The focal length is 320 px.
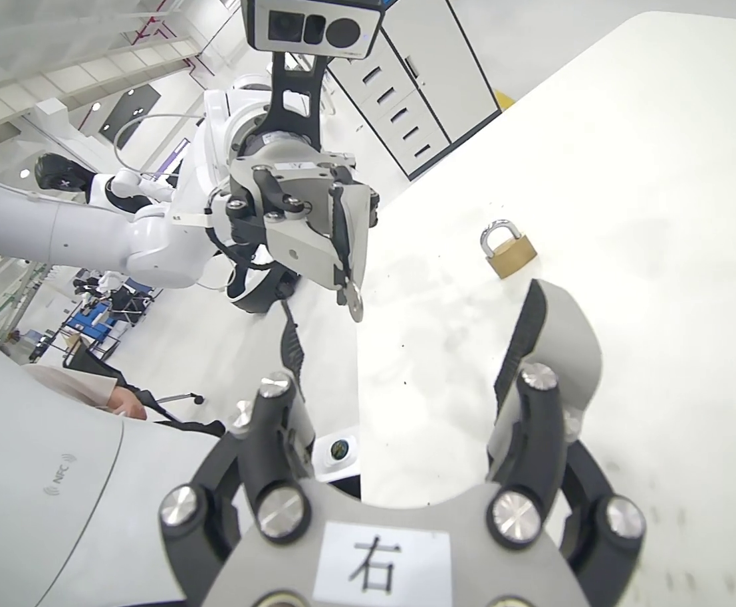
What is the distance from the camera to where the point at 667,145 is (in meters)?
0.27

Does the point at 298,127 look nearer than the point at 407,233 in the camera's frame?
Yes

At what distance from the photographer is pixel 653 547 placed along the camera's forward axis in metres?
0.15

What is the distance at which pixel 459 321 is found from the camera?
0.33m

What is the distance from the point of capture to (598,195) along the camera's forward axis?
29.2 centimetres

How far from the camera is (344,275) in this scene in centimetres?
16.0

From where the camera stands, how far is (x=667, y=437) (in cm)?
16.9

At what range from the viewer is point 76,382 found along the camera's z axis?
997mm

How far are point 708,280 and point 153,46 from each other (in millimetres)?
7158

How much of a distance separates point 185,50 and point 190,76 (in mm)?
494

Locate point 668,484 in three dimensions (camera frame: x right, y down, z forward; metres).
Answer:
(0.166, 0.101, 0.157)

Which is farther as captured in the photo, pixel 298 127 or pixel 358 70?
pixel 358 70

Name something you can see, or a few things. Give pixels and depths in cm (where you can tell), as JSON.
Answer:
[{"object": "small silver key", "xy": [355, 302]}, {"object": "grey drawer cabinet", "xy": [422, 103], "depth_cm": 192.2}, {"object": "brass padlock", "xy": [508, 252], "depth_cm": 30.2}]

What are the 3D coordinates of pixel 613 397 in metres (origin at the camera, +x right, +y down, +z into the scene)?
(0.165, 0.062, 0.200)

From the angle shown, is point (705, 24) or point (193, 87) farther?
point (193, 87)

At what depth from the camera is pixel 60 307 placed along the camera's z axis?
4.37m

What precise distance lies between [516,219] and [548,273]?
0.314ft

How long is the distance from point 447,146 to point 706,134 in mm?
2094
